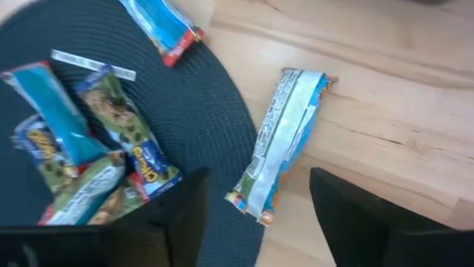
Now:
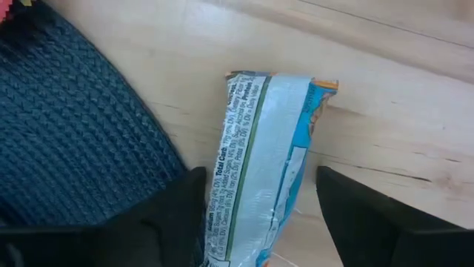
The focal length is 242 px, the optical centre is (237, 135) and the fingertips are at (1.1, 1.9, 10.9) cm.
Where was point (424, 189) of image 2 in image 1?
[398, 149]
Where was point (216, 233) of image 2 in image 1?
[262, 142]
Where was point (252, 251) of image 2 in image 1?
[278, 157]
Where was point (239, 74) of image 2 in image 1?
[288, 69]
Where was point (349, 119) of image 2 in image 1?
[346, 102]
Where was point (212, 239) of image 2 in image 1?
[258, 145]
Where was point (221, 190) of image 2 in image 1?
[269, 120]
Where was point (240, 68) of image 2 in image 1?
[287, 69]
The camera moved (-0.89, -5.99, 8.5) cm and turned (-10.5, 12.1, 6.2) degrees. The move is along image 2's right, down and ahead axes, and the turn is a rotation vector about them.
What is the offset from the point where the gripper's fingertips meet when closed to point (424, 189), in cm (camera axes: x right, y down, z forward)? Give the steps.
Match in image 1: (398, 149)
Lens distortion: small
With the camera's turn undone = (398, 149) rotated by (10.5, -12.1, -6.2) degrees = (332, 92)
Disparity in y = 92 − 189 = -97 px
Pixels from centre = 92 − 135 = -43 px
Depth = (focal length × move down − pixels from centre × move ahead) / disparity = (242 × (-5.99) − (-43) × 8.5) / (-97) = (-1449.58 − (-365.5)) / (-97) = -1084.08 / (-97) = 11.2 cm
Right of the camera = (x − centre x) × depth / focal length = (424 − 237) × 11.2 / 242 = 8.7 cm
Down from the camera = (y − centre y) × depth / focal length = (189 − 135) × 11.2 / 242 = 2.5 cm
From the fingertips = (right, down, depth) − fingertips = (8.7, 2.5, 11.2) − (1.1, 1.9, 10.9) = (7.6, 0.6, 0.3) cm
Would closing now pinch that exact spot? no
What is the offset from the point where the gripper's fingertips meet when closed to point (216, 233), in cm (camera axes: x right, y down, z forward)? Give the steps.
Match in image 1: (262, 142)
Lens distortion: small
With the camera's turn undone = (262, 142) rotated by (10.5, -12.1, -6.2) degrees = (209, 97)
Disparity in y = 97 − 233 = -136 px
Pixels from centre = 97 − 135 = -38 px
Depth = (focal length × move down − pixels from centre × move ahead) / disparity = (242 × (-5.99) − (-38) × 8.5) / (-136) = (-1449.58 − (-323)) / (-136) = -1126.58 / (-136) = 8.3 cm
Right of the camera = (x − centre x) × depth / focal length = (216 − 237) × 8.3 / 242 = -0.7 cm
Down from the camera = (y − centre y) × depth / focal length = (233 − 135) × 8.3 / 242 = 3.4 cm
From the fingertips = (right, down, depth) − fingertips = (-0.7, 3.4, 8.3) − (1.1, 1.9, 10.9) = (-1.8, 1.5, -2.6) cm
Would closing now pinch that exact spot? maybe
